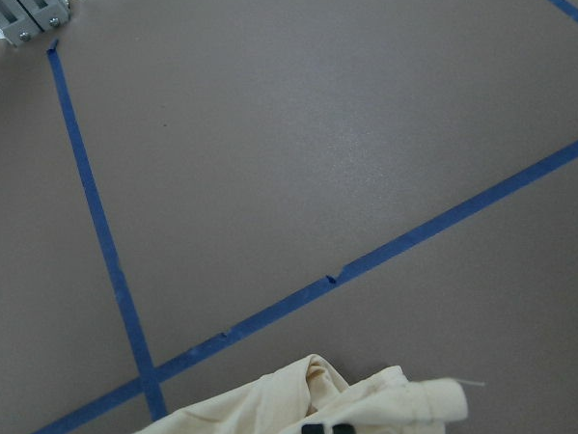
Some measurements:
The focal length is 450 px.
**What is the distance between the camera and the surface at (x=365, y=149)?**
32.1 cm

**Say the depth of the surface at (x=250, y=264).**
29.5 cm

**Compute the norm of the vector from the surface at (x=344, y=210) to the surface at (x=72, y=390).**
20.6 cm

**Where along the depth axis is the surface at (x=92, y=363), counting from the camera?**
28.4 cm

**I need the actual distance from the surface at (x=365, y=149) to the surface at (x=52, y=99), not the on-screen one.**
29.3 cm

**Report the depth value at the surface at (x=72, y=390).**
27.8 cm

